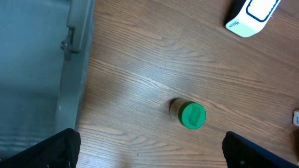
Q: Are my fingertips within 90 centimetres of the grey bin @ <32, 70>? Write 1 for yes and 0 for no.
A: 1
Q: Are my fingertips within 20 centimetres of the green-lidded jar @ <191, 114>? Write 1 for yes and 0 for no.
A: 0
